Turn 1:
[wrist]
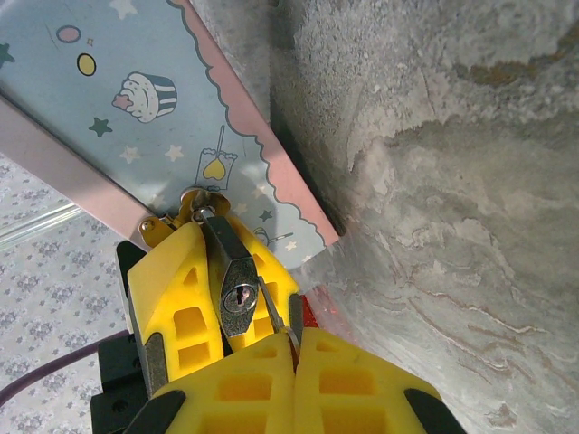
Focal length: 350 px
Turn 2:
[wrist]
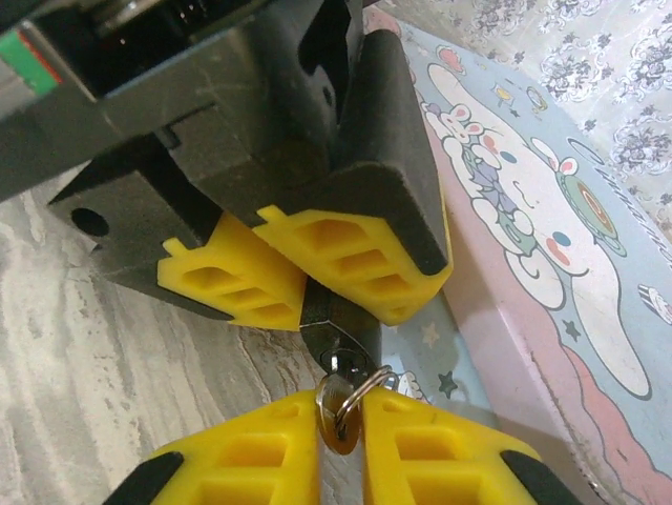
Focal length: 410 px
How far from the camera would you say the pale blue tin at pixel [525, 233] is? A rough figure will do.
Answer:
About 12 cm.
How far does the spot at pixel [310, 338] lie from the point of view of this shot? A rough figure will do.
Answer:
About 9 cm.
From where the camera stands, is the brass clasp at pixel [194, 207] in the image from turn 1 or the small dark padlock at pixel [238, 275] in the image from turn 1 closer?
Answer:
The small dark padlock.
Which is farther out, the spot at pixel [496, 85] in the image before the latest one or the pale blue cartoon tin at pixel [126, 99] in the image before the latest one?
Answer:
The pale blue cartoon tin at pixel [126, 99] in the image before the latest one.
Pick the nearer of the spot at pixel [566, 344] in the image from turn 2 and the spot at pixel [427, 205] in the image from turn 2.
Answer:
The spot at pixel [427, 205] in the image from turn 2.
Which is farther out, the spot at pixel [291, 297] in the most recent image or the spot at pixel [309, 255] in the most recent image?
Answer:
The spot at pixel [291, 297] in the most recent image.
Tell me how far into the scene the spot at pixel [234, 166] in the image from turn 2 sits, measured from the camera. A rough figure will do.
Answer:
About 5 cm.
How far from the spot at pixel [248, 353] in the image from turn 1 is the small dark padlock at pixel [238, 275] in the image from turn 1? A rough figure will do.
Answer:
About 4 cm.
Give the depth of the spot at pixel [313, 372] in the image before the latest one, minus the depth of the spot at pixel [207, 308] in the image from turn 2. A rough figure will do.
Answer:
-2 cm.
